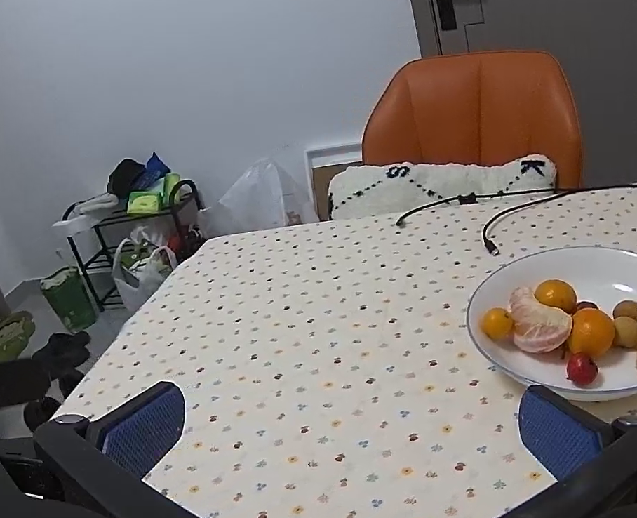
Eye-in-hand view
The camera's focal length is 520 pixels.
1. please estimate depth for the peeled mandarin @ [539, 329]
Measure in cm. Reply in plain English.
Seen from the camera, the peeled mandarin @ [539, 329] lies at a depth of 38.6 centimeters.
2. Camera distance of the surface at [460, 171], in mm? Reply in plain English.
The surface at [460, 171] sits 989 millimeters from the camera.
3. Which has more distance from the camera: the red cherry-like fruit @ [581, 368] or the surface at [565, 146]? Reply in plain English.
Of the surface at [565, 146] and the red cherry-like fruit @ [581, 368], the one sitting further away is the surface at [565, 146].
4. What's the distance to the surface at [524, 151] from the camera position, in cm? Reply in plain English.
The estimated depth of the surface at [524, 151] from the camera is 96.9 centimeters.
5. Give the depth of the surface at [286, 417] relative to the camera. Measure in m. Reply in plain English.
The z-distance from the camera to the surface at [286, 417] is 0.422 meters.
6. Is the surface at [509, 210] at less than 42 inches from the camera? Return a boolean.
True
